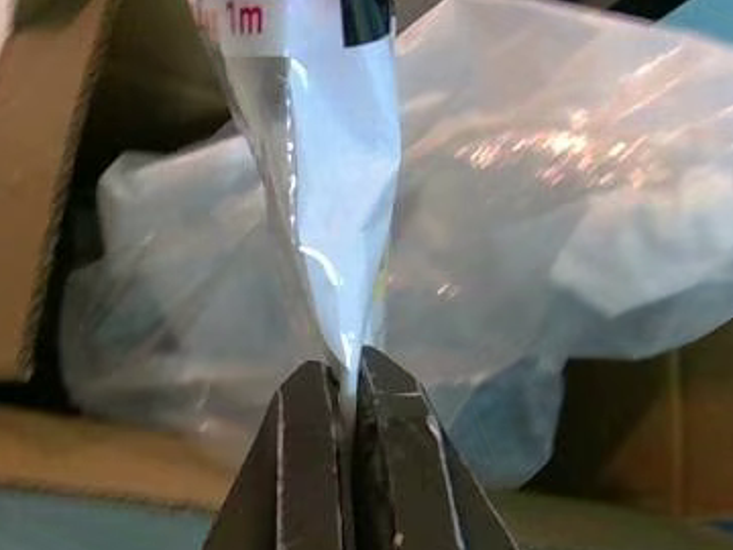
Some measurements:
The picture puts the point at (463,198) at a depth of 341 mm.
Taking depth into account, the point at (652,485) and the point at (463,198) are 296 mm apart.
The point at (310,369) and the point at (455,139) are 267 mm apart.
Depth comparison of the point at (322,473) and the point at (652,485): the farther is the point at (652,485).
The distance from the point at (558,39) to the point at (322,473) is 315 mm.
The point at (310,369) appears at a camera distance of 93 mm.
